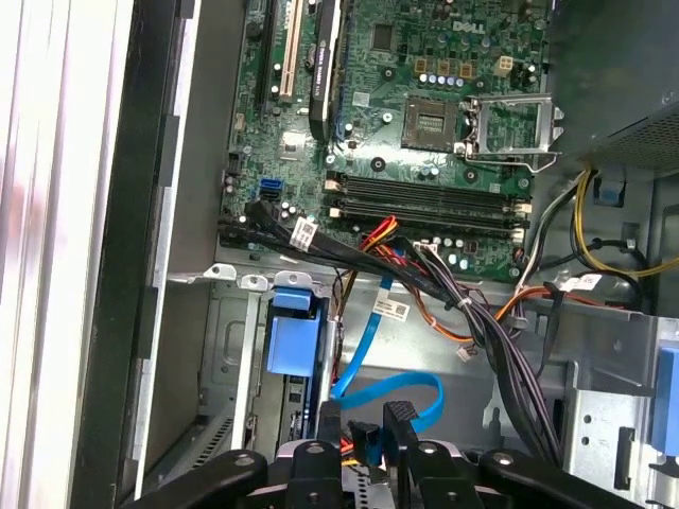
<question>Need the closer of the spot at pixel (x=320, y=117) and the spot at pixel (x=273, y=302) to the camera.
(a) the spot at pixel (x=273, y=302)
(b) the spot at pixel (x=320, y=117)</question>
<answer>(a)</answer>
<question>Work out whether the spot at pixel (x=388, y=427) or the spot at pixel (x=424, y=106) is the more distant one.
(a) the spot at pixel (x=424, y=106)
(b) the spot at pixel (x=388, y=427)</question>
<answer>(a)</answer>
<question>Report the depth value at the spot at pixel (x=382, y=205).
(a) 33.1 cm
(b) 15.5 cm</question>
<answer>(a)</answer>
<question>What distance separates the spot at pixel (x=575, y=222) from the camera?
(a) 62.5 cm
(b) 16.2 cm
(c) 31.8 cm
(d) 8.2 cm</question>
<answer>(c)</answer>
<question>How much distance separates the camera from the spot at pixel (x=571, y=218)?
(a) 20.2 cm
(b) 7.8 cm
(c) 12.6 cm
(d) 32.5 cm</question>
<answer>(d)</answer>
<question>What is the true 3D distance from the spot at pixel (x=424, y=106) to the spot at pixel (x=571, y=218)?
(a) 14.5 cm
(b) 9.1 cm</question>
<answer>(a)</answer>
